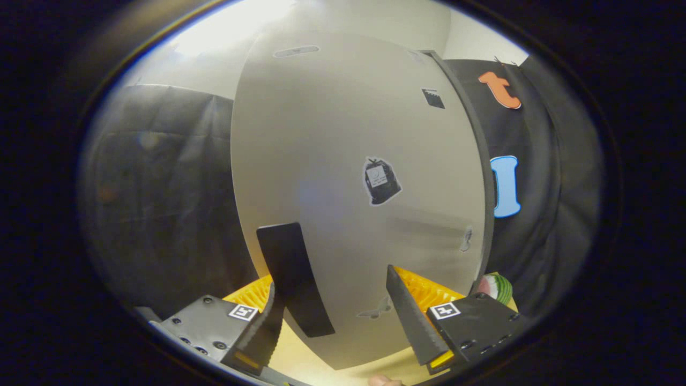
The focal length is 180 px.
1. Give the depth of pixel (226, 276) relative to the camera. (in centimetres)
It's 61.1 cm away.
2. Report the depth value at pixel (221, 207). (in centimetres)
67.5 cm or so.
3. Between pixel (226, 276) and pixel (215, 202), how far is it in centimetres?
roughly 40.8 cm
4. How far is pixel (222, 246) away from pixel (223, 274) in centimetres?
About 15.9 cm.
